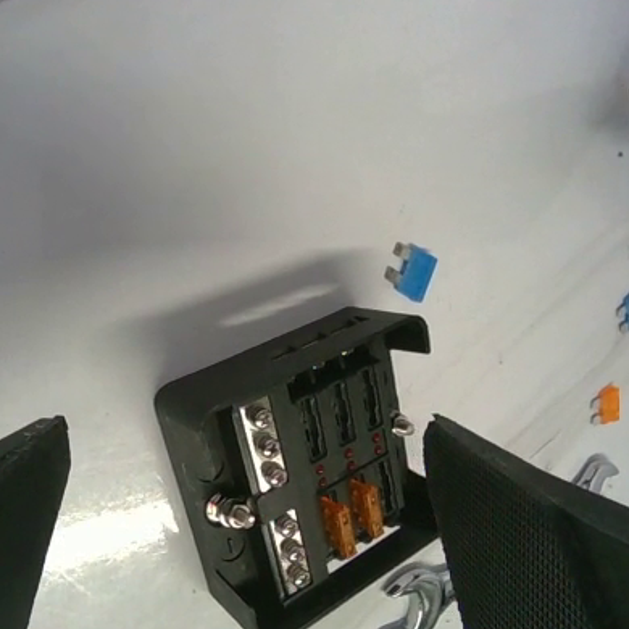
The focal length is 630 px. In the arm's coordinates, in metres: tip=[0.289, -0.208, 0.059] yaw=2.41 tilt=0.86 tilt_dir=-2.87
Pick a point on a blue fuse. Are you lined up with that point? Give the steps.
Blue fuse: pixel (412, 278)
Going straight down, the gripper lands at: (134, 381)
Error right in the picture ≈ 0.113 m
Error up in the picture ≈ 0.026 m
Picture right, in the arm's axes = (cos(yaw), sin(yaw)) = (cos(2.41), sin(2.41)) = (-0.744, 0.668)
Picture up, in the arm's axes = (-sin(yaw), cos(yaw)) = (-0.668, -0.744)
Move = error right · picture right + error up · picture up = 0.113 · (-0.744, 0.668) + 0.026 · (-0.668, -0.744) = (-0.101, 0.056) m
New position = tip + move = (0.289, -0.208) + (-0.101, 0.056) = (0.188, -0.152) m
Length of the move = √((-0.101)² + 0.056²) = 0.115 m
Lined up (within 0.02 m)? 0.115 ≥ 0.02, so no
